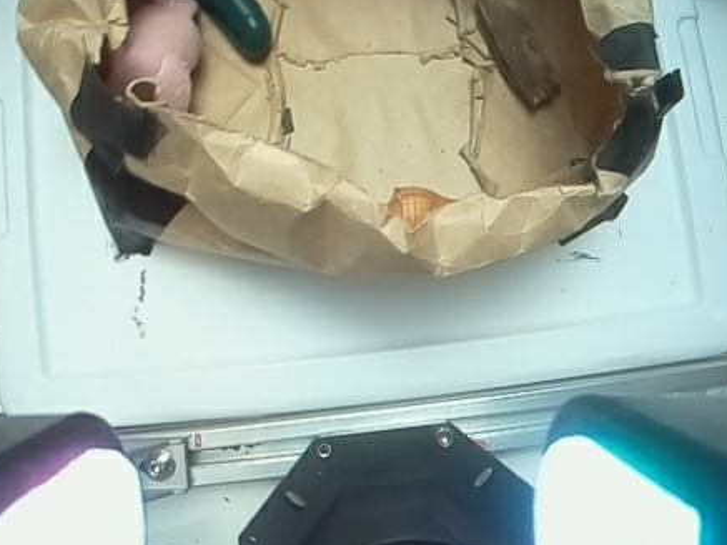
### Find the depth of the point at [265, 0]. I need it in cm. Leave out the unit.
30.8

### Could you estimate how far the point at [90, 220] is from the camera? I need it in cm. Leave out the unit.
29.7

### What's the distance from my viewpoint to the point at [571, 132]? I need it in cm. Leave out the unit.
30.7

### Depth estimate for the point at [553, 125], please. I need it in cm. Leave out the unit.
30.9

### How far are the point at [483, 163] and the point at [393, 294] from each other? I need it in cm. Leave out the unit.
8.9

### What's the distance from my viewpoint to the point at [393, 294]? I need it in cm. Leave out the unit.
30.5

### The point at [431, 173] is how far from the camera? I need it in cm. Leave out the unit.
30.8

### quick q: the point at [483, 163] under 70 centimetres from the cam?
Yes

